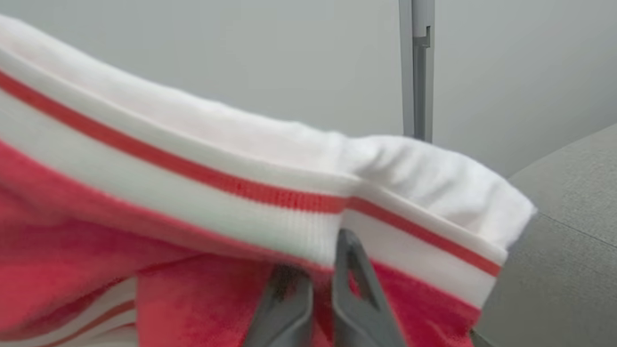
Would you say the spot at (111, 335) or the spot at (283, 94) is farther from the camera?
Answer:
The spot at (283, 94)
Would you say the spot at (9, 246) or the spot at (604, 199) is farther from the camera?
Answer:
The spot at (604, 199)
Would you say the spot at (479, 76) or the spot at (337, 92) is farther from the camera?
Answer:
The spot at (479, 76)
Say whether the spot at (490, 48) is located less than 40 centimetres from the camera that shot this. (yes/no)
Answer:
No
How far do you reckon the spot at (283, 94) is from the spot at (337, 92)?
Answer:
9.2 centimetres
